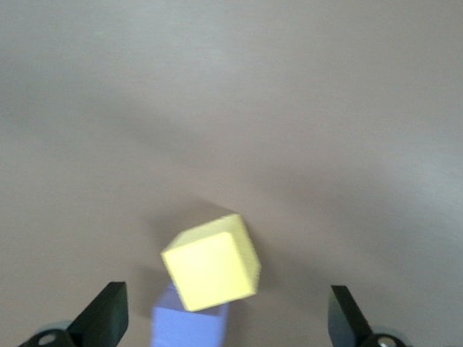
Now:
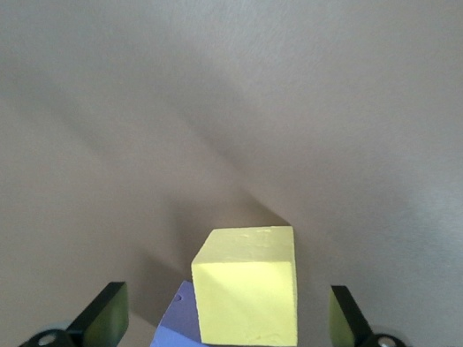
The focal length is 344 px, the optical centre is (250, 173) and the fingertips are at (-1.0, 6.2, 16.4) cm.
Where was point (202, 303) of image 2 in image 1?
[180, 280]
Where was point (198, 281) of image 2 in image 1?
[171, 264]
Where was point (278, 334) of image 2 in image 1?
[240, 288]
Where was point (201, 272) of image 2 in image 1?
[171, 256]
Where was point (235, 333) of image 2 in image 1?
[210, 296]
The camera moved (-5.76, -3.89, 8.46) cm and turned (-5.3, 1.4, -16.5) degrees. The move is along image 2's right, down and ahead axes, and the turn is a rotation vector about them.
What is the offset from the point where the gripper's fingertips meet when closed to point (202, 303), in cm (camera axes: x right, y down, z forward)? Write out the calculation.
Match in image 1: (180, 280)
Lens distortion: small
Without the rotation = (180, 280) rotated by (5.3, -1.4, 16.5) degrees = (150, 222)
Parallax in y = 222 − 303 = -81 px
Pixels from centre = 222 − 173 = 49 px
Depth = (focal length × move down − pixels from centre × move ahead) ÷ parallax = (344 × (-3.89) − 49 × 8.46) ÷ (-81) = (-1338.16 − 414.54) ÷ (-81) = -1752.7 ÷ (-81) = 21.6 cm
Right of the camera = (x − centre x) × depth ÷ focal length = (202 − 250) × 21.6 ÷ 344 = -3.0 cm
Down from the camera = (y − centre y) × depth ÷ focal length = (303 − 173) × 21.6 ÷ 344 = 8.2 cm
From the fingertips = (right, down, depth) − fingertips = (-3.0, 8.2, 21.6) − (-1.0, 6.2, 16.4) = (-2.0, 2.0, 5.2) cm
Would the fingertips close on that exact spot? no
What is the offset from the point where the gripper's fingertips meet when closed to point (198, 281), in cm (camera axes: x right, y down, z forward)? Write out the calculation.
Match in image 1: (171, 264)
Lens distortion: small
Without the rotation = (171, 264) rotated by (5.3, -1.4, 16.5) degrees = (146, 205)
Parallax in y = 205 − 281 = -76 px
Pixels from centre = 205 − 173 = 32 px
Depth = (focal length × move down − pixels from centre × move ahead) ÷ parallax = (344 × (-3.89) − 32 × 8.46) ÷ (-76) = (-1338.16 − 270.72) ÷ (-76) = -1608.88 ÷ (-76) = 21.2 cm
Right of the camera = (x − centre x) × depth ÷ focal length = (198 − 250) × 21.2 ÷ 344 = -3.2 cm
Down from the camera = (y − centre y) × depth ÷ focal length = (281 − 173) × 21.2 ÷ 344 = 6.7 cm
From the fingertips = (right, down, depth) − fingertips = (-3.2, 6.7, 21.2) − (-1.0, 6.2, 16.4) = (-2.2, 0.5, 4.8) cm
Would the fingertips close on that exact spot? no
